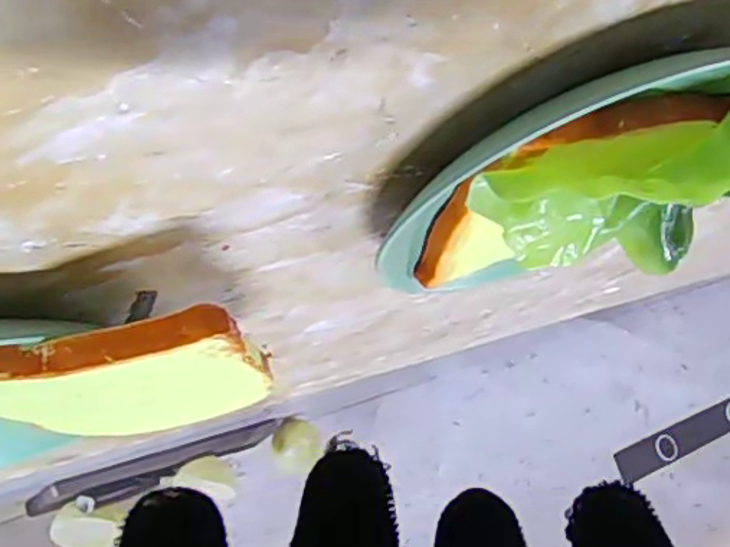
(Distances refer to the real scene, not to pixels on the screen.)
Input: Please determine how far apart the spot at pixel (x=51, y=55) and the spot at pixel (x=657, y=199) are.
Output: 7.4 inches
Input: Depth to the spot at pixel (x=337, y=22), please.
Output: 7.5 inches or so.
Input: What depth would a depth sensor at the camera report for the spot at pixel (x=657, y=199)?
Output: 10.5 inches from the camera.
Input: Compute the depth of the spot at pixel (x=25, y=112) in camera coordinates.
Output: It's roughly 7.4 inches from the lens.
